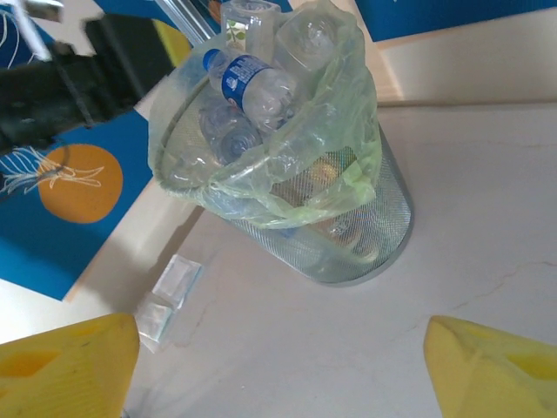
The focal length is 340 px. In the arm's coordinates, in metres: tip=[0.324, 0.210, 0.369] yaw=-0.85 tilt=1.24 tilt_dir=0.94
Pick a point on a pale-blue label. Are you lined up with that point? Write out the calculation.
Pale-blue label: pixel (244, 67)
Where the gripper would land if it went straight down: below the image
Gap right in the image ≈ -0.070 m
Gap up in the image ≈ 0.293 m
Image right, in the arm's axes = (cos(yaw), sin(yaw)) = (cos(-0.85), sin(-0.85)) = (0.660, -0.751)
Image up, in the arm's axes = (-sin(yaw), cos(yaw)) = (0.751, 0.660)
Move = gap right × image right + gap up × image up = -0.070 × (0.660, -0.751) + 0.293 × (0.751, 0.660) = (0.174, 0.246) m
Target = tip + move = (0.324, 0.210) + (0.174, 0.246) = (0.498, 0.456) m
Distance to move = √(0.174² + 0.246²) = 0.301 m
Lined up (within 0.02 m)? 0.301 ≥ 0.02, so no
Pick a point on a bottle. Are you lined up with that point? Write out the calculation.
Bottle: pixel (265, 91)
Where the gripper would land if it went straight down: below the image
Gap right in the image ≈ -0.058 m
Gap up in the image ≈ 0.267 m
Image right, in the arm's axes = (cos(yaw), sin(yaw)) = (cos(-0.85), sin(-0.85)) = (0.660, -0.751)
Image up, in the arm's axes = (-sin(yaw), cos(yaw)) = (0.751, 0.660)
Move = gap right × image right + gap up × image up = -0.058 × (0.660, -0.751) + 0.267 × (0.751, 0.660) = (0.162, 0.220) m
Target = tip + move = (0.324, 0.210) + (0.162, 0.220) = (0.486, 0.430) m
Distance to move = √(0.162² + 0.220²) = 0.273 m
Lined up (within 0.02 m)? 0.273 ≥ 0.02, so no
